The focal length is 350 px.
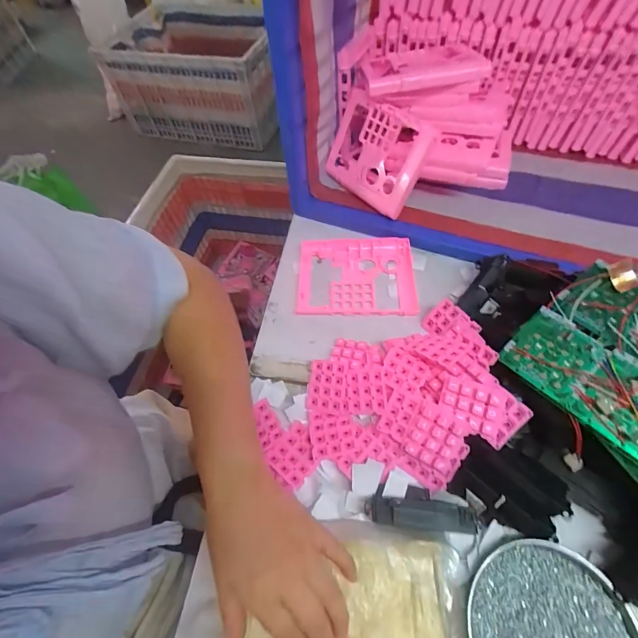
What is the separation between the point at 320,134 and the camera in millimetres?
542

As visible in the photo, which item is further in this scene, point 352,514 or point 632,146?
point 632,146

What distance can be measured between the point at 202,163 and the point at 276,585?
118.6cm

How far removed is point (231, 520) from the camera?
0.967ft

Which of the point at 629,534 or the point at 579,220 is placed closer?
the point at 629,534

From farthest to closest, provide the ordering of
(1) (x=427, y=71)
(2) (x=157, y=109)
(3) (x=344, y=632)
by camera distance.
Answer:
(2) (x=157, y=109) > (1) (x=427, y=71) > (3) (x=344, y=632)

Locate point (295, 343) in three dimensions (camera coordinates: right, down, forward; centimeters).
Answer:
(-3.1, 3.3, 46.1)

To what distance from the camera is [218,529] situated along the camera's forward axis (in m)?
0.294

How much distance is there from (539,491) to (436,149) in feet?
1.436

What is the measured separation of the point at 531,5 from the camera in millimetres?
495

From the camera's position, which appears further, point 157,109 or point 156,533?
point 157,109

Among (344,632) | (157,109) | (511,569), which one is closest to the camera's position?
(344,632)

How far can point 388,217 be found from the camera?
549mm

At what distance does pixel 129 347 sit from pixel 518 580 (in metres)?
0.406

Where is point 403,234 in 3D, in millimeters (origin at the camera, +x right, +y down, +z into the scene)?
(130, -130, 535)

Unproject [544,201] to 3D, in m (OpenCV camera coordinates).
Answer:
(0.379, -0.197, 0.585)

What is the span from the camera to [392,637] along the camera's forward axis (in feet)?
0.940

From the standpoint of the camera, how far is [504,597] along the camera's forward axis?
0.309 meters

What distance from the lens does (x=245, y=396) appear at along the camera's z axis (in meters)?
0.335

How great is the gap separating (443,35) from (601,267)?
457mm

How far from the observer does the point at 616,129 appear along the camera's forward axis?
21.75 inches

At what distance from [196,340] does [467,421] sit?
0.284m

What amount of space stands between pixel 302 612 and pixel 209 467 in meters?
0.136
